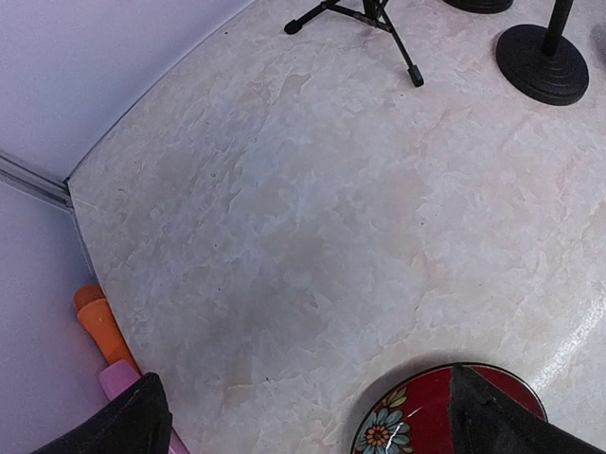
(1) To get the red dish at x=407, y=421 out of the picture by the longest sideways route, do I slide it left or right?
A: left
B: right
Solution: A
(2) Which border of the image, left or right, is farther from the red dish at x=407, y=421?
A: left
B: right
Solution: A
